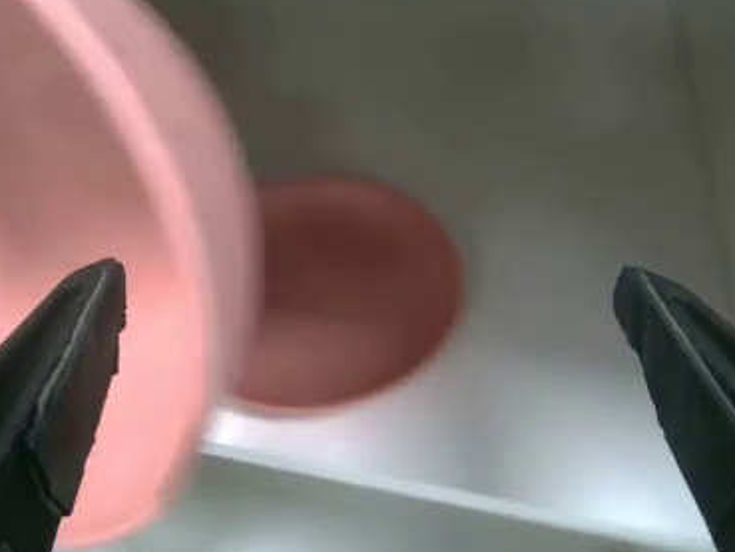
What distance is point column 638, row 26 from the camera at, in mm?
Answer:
Approximately 584mm.
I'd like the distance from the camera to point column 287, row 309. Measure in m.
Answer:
Roughly 0.353m.
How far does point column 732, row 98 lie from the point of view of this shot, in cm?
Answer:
42.2cm.
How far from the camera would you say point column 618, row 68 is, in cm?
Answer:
I'd estimate 55.4cm.
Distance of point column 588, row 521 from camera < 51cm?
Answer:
Yep.
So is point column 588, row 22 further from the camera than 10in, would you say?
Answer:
Yep.
